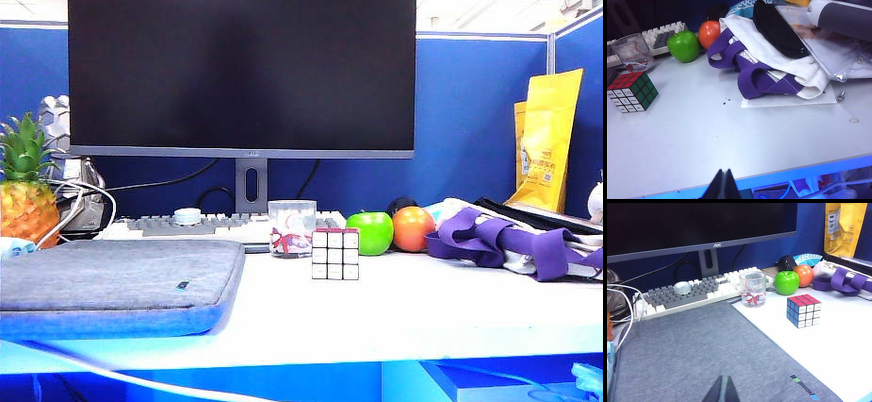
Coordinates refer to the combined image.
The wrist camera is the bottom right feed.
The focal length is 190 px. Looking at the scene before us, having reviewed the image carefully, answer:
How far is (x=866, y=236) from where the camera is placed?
793 mm

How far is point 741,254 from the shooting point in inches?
29.74

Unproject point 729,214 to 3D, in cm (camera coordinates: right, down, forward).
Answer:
(-2.9, -25.4, 55.6)

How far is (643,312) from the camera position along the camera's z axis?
51.5 cm

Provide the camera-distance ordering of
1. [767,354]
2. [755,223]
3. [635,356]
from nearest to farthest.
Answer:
[767,354] < [635,356] < [755,223]

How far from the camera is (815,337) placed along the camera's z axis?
40.7 cm

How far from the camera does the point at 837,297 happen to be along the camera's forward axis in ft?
1.886

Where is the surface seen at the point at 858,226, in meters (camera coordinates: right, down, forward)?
(0.454, -0.290, 0.716)

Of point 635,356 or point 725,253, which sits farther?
point 725,253

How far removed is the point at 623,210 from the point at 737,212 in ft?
0.964

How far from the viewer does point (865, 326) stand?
1.401ft

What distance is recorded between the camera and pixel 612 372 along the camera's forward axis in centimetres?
34.4

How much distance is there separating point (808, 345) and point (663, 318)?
0.355 m

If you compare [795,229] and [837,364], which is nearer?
[837,364]

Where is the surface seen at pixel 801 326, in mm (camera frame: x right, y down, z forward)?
(145, 56, 444)

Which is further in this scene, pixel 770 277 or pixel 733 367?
pixel 770 277

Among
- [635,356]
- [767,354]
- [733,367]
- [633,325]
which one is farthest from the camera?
[633,325]

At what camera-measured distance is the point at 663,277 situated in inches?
26.26

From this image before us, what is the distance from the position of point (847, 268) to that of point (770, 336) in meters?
0.352

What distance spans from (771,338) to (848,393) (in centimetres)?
17.4

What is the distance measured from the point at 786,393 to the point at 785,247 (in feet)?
2.287

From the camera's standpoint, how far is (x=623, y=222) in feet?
1.488

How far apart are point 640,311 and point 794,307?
15.84 inches
